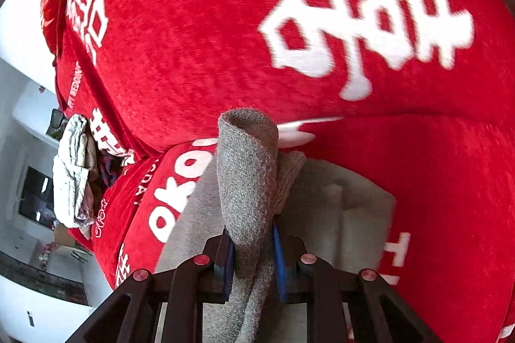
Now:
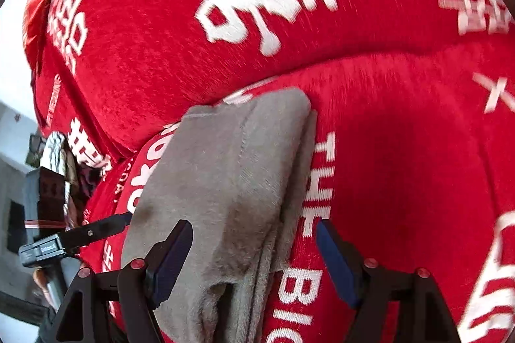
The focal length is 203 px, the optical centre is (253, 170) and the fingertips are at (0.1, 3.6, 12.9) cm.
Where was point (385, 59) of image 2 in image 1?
[471, 133]
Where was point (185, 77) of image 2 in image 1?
[233, 102]
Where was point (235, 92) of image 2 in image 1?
[290, 122]
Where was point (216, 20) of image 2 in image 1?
[290, 41]
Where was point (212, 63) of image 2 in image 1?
[272, 94]
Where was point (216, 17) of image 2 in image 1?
[291, 37]
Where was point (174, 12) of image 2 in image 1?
[226, 15]
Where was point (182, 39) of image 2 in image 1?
[234, 55]
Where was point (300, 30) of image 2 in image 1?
[401, 82]
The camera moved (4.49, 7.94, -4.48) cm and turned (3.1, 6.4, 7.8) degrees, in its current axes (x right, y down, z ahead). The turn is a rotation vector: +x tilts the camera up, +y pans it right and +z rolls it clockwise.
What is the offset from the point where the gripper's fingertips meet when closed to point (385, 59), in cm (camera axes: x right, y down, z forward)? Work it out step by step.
Same point in image 1: (471, 133)
Lens distortion: too large to triangulate
Depth: about 19.0 cm
Right of the camera: about 16.9 cm
Down from the camera: about -14.3 cm
From the fingertips = (right, down, depth) - fingertips = (16.9, -14.3, 19.0) - (0.1, 3.6, 12.9) = (16.8, -17.9, 6.1) cm
If I closed now, would that point be between the fingertips? no
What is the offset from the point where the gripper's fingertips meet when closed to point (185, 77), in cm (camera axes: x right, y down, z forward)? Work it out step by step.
Same point in image 1: (233, 102)
Lens distortion: too large to triangulate
Depth: about 27.6 cm
Right of the camera: about -10.5 cm
Down from the camera: about -14.4 cm
From the fingertips = (right, down, depth) - fingertips = (-10.5, -14.4, 27.6) - (0.1, 3.6, 12.9) = (-10.6, -18.0, 14.7) cm
If I closed now, would that point be between the fingertips? no
